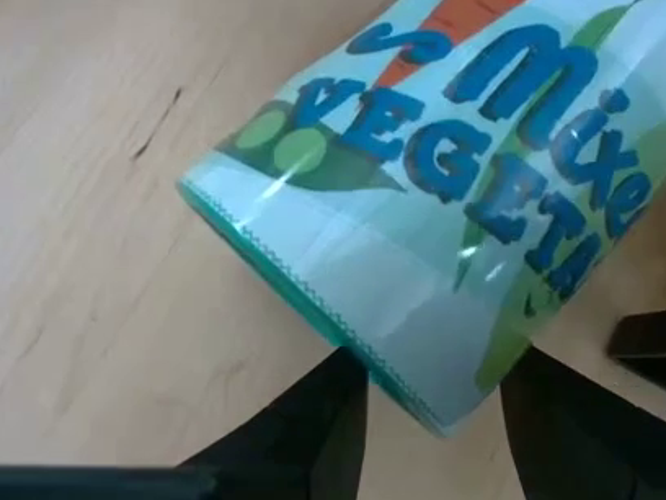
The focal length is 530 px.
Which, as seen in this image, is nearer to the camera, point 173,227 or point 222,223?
point 222,223

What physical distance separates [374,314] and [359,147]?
22 millimetres

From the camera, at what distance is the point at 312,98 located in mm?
77

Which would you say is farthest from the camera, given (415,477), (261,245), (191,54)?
(191,54)

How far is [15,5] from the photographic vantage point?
147 millimetres

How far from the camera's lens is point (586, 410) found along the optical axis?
69 millimetres

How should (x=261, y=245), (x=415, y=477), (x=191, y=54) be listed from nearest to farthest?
(x=261, y=245)
(x=415, y=477)
(x=191, y=54)

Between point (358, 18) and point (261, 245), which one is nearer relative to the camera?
point (261, 245)

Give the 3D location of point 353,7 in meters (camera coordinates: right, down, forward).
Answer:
(0.006, -0.067, 0.148)

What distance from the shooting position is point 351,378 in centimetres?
8.5

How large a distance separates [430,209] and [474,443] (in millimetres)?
78

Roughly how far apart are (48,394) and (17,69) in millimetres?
82

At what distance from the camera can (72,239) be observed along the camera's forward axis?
13.3 cm

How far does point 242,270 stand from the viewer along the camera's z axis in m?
0.132

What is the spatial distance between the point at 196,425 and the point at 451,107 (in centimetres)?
9.2

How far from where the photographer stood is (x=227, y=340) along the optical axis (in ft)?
0.419

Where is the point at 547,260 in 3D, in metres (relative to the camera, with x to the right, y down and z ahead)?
(0.031, 0.002, 0.074)

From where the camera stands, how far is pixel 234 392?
4.92 inches

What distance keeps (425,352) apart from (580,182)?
33 millimetres

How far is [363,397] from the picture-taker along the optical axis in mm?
89

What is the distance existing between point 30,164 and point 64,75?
0.025 metres

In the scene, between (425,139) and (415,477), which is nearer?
(425,139)

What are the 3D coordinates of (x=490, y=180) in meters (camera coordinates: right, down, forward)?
(0.021, -0.009, 0.070)
